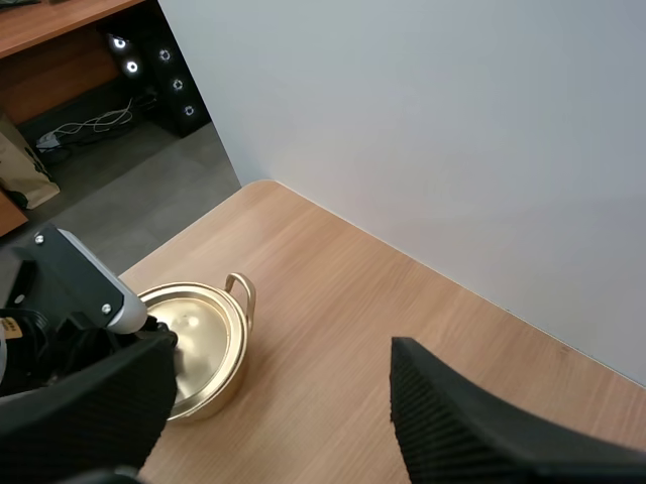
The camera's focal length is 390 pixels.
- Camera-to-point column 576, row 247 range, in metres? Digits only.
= 0.36
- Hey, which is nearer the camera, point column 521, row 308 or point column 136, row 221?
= point column 521, row 308
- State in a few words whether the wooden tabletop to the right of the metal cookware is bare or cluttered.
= Bare
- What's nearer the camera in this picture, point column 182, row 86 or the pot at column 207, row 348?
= pot at column 207, row 348
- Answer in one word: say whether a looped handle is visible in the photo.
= Yes
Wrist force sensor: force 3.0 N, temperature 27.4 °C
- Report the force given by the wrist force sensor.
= The wrist force sensor gives a force of 3.0 N.
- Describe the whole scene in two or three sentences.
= A shiny gold-coloured pot sits on a light wood-grain table beside a plain pale wall or panel. Dark ridged gripper fingers reach in from the bottom edge, and a black and silver mechanical device partly covers the pot on the left. In the background there is a grey floor with white cables, a brown paper bag and a dark object with small round lights.
